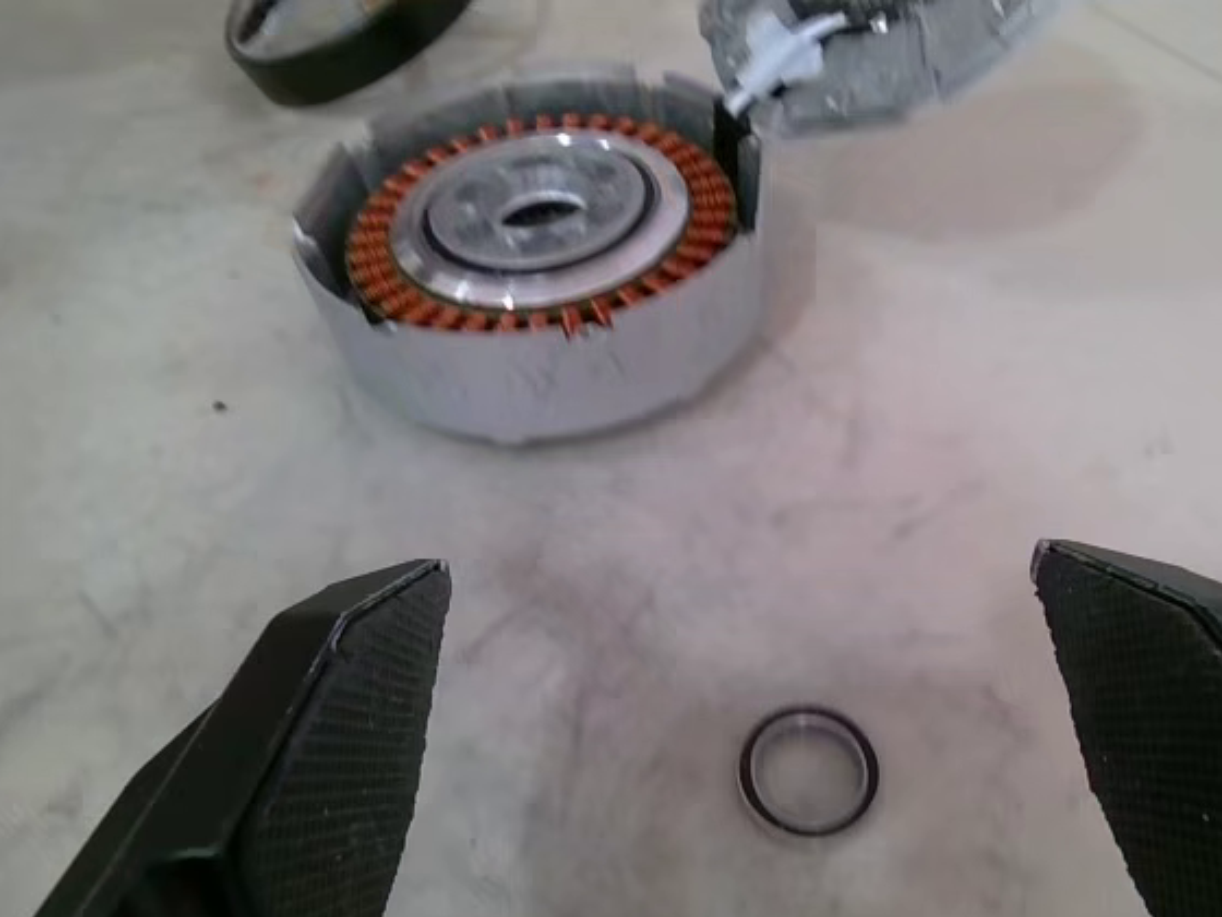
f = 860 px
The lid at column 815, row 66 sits 16.4 centimeters from the camera.
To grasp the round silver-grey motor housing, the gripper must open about 8.4 centimeters.
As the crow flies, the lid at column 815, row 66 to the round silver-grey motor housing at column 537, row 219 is 6.2 centimeters.
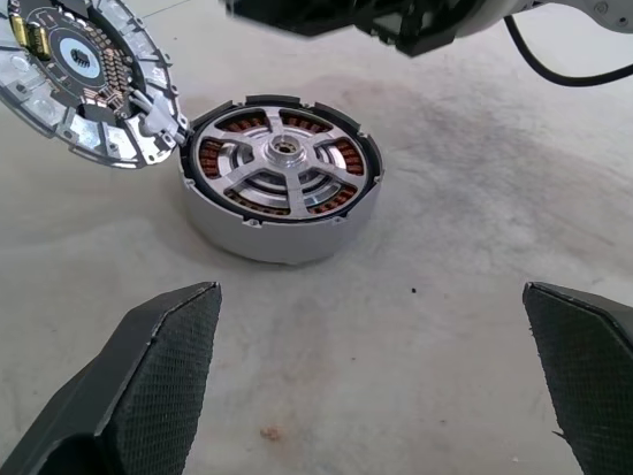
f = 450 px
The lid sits 15.9 centimeters from the camera.
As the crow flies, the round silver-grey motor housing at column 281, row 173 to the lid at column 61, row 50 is 9.9 centimeters.
